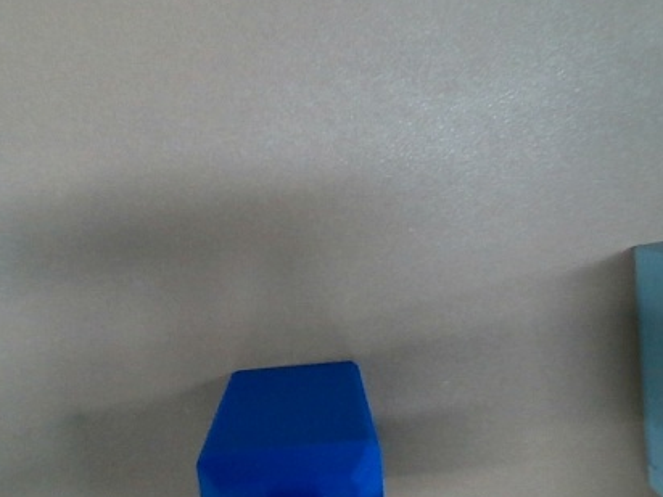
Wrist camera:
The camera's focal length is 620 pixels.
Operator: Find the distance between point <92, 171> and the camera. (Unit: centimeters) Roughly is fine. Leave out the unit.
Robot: 21
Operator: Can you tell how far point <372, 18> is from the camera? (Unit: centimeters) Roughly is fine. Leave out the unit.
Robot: 20
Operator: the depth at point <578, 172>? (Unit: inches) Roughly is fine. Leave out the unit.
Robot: 8
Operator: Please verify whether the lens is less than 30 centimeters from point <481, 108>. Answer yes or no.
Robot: yes
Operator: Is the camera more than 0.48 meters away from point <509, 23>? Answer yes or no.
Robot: no
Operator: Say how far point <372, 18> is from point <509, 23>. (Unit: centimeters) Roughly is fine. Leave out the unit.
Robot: 4
